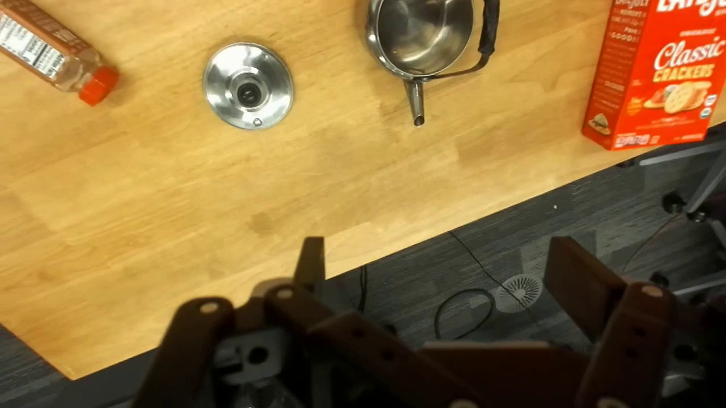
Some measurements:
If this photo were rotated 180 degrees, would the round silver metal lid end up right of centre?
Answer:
yes
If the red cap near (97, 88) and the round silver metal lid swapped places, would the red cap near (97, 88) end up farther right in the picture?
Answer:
yes
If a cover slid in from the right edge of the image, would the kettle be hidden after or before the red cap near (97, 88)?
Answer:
before
